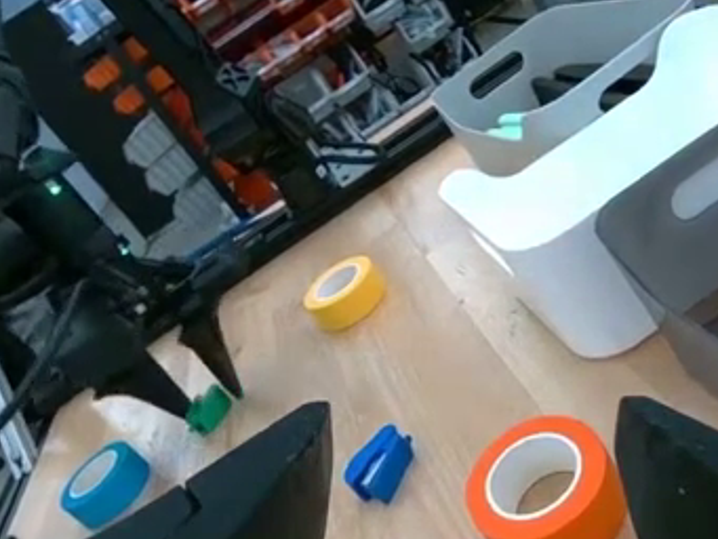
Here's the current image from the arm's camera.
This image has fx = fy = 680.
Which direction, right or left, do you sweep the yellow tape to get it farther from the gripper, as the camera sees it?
left
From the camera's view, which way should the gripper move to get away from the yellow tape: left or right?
right
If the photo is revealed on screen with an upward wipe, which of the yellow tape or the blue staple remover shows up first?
the blue staple remover
